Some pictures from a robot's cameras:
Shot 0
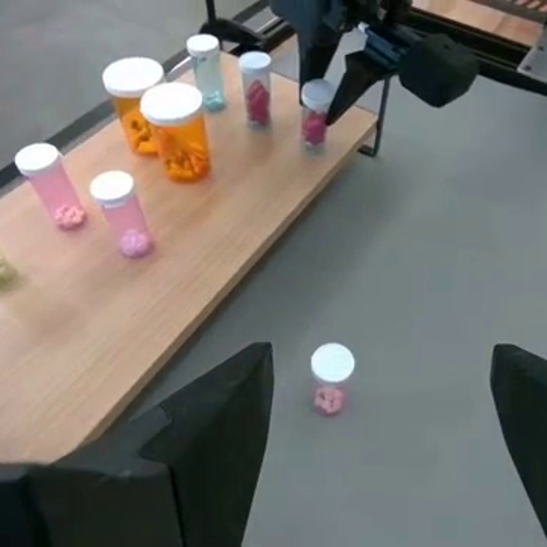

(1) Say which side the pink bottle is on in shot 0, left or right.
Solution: left
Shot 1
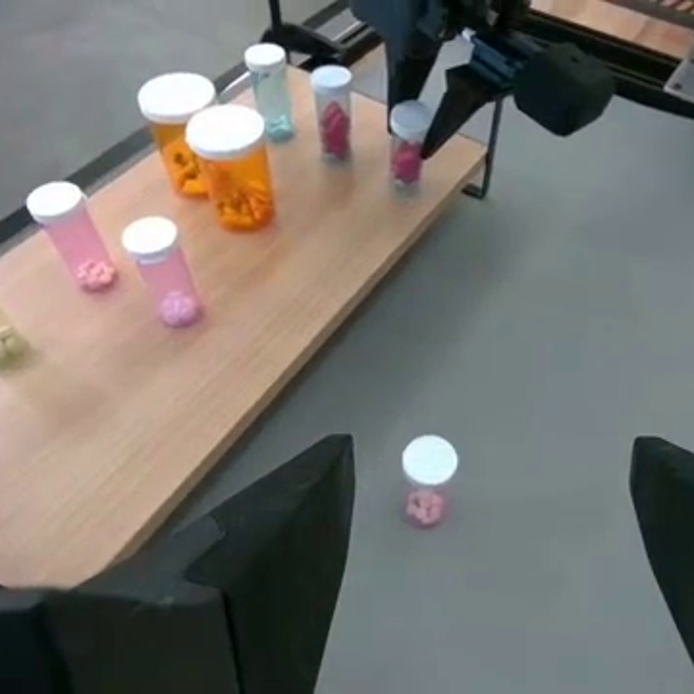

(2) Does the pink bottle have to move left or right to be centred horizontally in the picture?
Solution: right
